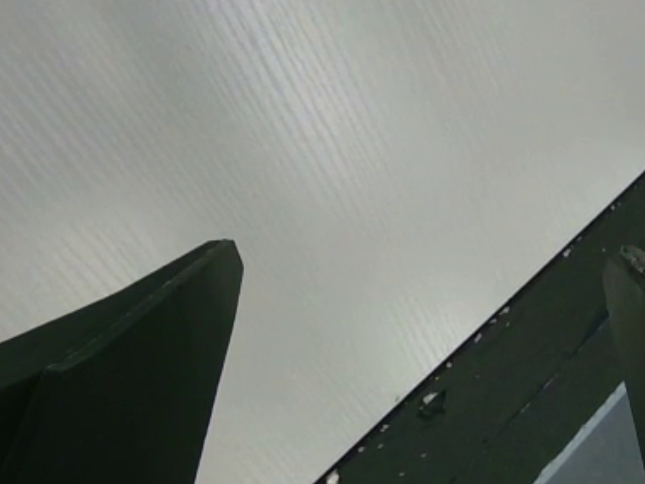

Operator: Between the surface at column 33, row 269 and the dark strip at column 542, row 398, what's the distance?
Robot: About 11.4 inches
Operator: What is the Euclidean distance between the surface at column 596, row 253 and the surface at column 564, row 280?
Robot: About 1.2 inches
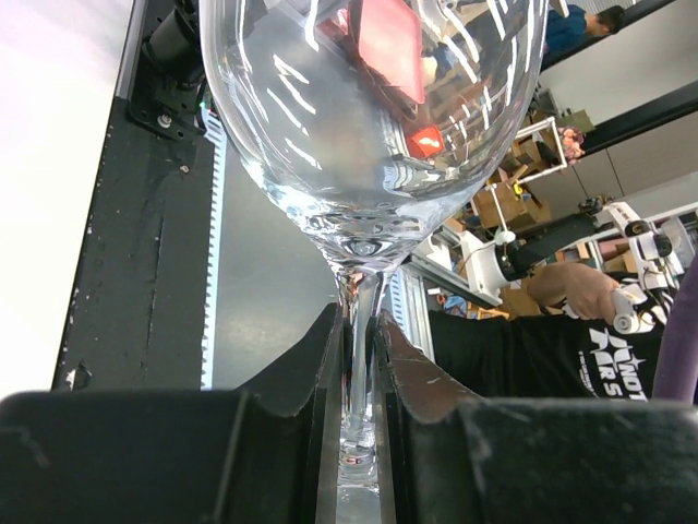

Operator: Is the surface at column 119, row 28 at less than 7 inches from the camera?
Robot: No
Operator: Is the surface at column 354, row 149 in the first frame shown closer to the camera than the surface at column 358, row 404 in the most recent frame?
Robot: No
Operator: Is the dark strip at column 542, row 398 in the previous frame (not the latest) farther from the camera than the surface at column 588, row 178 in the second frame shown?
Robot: No
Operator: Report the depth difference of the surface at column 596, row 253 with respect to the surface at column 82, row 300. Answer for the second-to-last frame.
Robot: About 4.9 inches
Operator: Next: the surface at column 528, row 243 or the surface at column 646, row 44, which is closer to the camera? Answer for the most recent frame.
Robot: The surface at column 528, row 243
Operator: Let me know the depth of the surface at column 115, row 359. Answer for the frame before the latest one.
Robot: About 3.9 inches
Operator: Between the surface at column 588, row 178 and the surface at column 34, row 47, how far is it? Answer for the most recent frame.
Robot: About 181.7 inches
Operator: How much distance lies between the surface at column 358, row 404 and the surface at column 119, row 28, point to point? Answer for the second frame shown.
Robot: About 19.7 inches
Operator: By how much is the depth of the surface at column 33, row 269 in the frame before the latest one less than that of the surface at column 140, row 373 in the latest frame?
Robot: 3.4 inches
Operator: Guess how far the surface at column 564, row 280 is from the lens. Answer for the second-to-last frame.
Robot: About 15.3 inches
